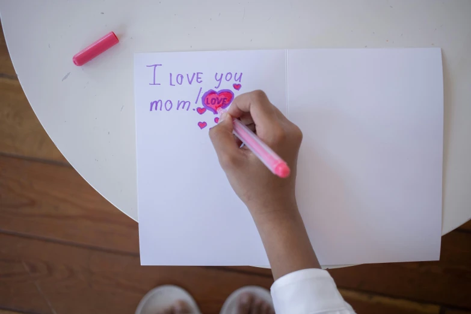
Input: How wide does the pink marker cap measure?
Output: approx. 0.5 in
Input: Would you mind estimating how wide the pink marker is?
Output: approx. 0.5 in
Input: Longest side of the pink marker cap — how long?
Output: approx. 2.0 in
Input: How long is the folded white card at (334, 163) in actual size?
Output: approx. 12.4 in
